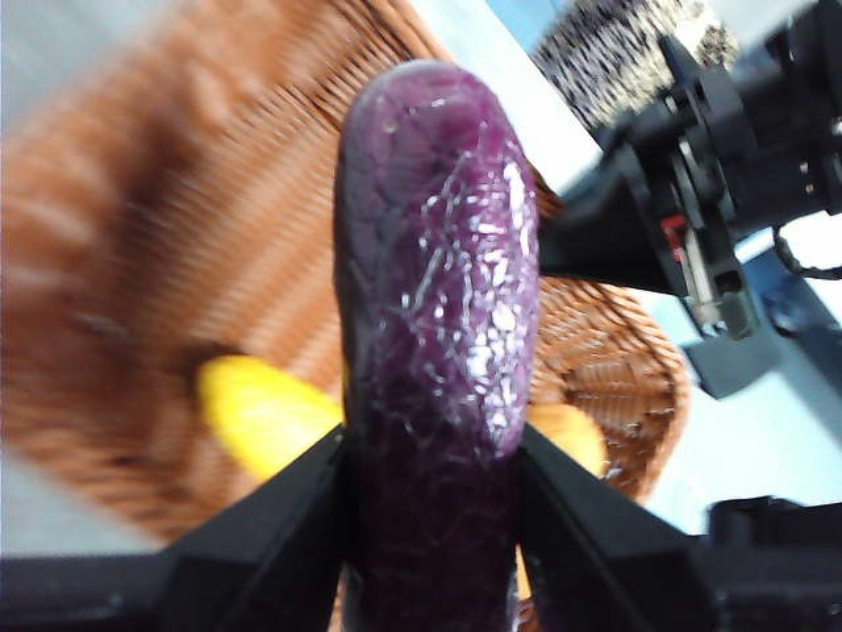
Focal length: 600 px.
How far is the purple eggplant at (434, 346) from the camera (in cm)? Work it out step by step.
Physical size ≈ 3.3 cm
Edges: (344, 346), (533, 346)
Size in pixels = 533 − 344 = 189 px
Depth = focal length × physical size / size in pixels = 600 × 3.3 / 189 = 10.5 cm
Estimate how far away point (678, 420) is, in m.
0.309
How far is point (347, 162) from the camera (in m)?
0.096
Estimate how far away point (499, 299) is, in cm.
9.8
